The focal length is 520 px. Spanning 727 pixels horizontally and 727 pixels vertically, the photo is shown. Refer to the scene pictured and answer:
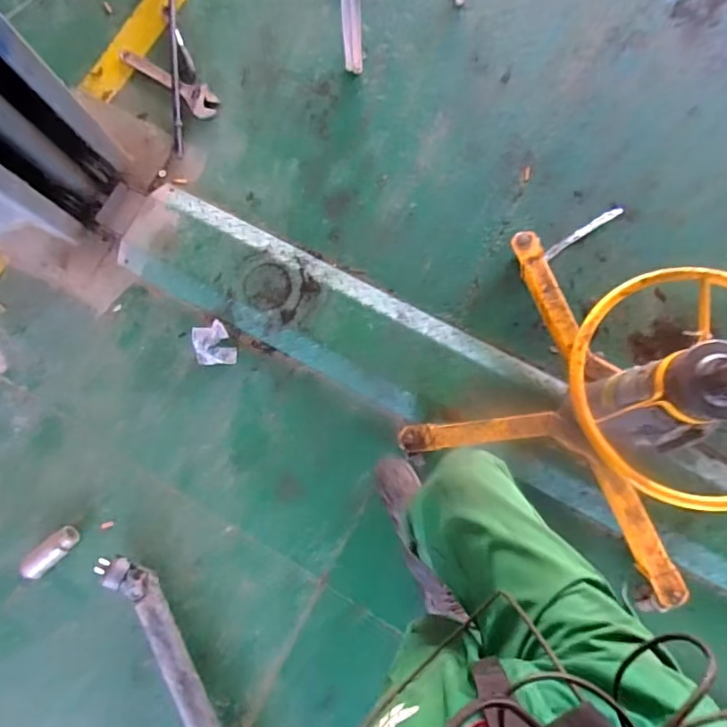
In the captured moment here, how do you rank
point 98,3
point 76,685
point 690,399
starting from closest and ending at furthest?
point 690,399 → point 76,685 → point 98,3

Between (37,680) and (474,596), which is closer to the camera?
(474,596)

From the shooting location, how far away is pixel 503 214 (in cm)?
136.8

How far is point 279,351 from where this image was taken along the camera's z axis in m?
1.343

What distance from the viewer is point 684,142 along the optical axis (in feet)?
4.243

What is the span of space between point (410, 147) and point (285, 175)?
35.0cm

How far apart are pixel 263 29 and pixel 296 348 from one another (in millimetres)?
919

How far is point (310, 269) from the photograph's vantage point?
1.343m

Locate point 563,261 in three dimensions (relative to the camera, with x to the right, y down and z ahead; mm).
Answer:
(516, -264, 1334)

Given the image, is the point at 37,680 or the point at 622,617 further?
the point at 37,680

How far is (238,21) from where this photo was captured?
145.5cm

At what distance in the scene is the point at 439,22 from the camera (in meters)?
1.448

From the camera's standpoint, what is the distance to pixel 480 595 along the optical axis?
0.614 metres

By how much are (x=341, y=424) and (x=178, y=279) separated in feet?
1.851

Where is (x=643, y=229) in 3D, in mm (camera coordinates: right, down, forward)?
(722, -347, 1332)

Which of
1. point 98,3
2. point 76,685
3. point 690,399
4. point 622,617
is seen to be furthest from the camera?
point 98,3

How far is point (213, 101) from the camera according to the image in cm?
143.8

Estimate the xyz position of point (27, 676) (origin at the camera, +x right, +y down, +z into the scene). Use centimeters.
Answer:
(-80.6, 75.0, 123.7)

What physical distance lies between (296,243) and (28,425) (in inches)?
32.50

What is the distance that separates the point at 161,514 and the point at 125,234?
0.749 metres

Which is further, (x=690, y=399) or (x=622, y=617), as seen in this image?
(x=690, y=399)

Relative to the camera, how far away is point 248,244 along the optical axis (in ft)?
4.476

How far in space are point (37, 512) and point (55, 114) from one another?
0.983 metres
